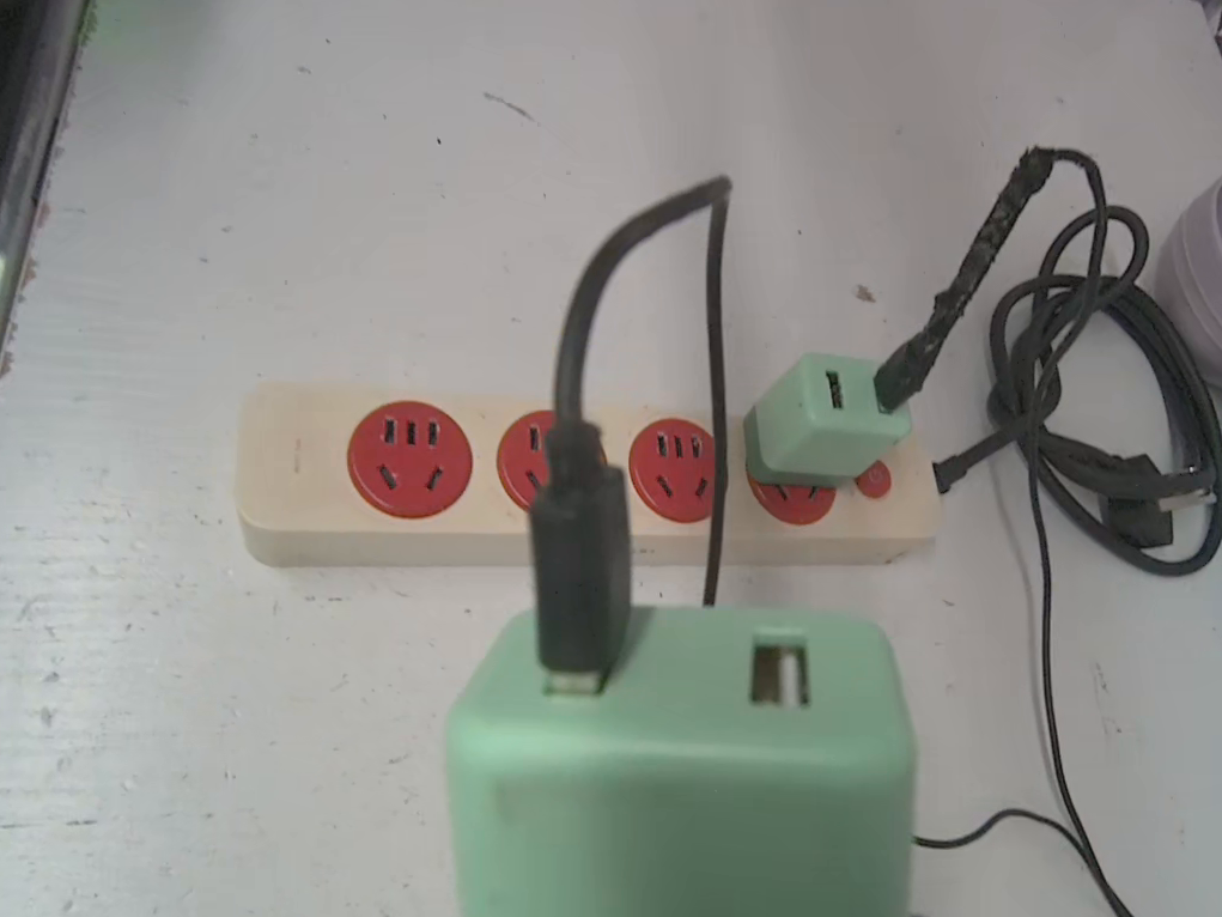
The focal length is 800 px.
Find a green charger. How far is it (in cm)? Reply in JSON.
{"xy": [682, 832], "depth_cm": 6.5}
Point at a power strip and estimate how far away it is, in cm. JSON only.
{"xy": [490, 536], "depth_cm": 25.8}
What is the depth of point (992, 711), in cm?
33.2
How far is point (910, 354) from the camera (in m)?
0.249
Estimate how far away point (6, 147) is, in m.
0.259
